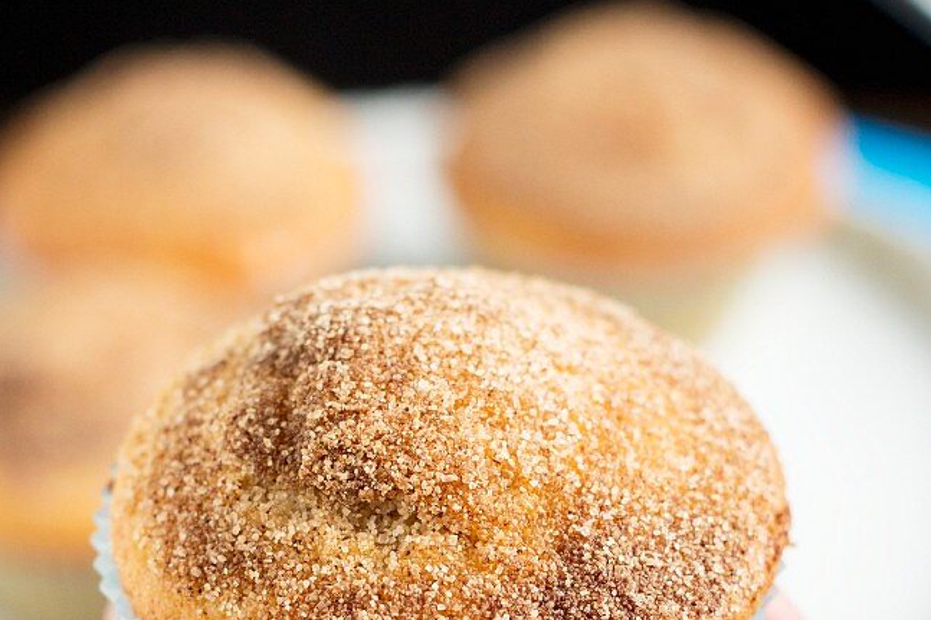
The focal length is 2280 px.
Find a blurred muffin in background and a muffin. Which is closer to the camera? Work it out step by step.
Blurred muffin in background: pixel (642, 153), depth ≈ 42.8 cm
Muffin: pixel (449, 550), depth ≈ 21.9 cm
Depths: 21.9 < 42.8
Answer: muffin
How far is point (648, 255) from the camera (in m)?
0.420
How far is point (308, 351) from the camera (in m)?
0.226
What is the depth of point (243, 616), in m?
0.221
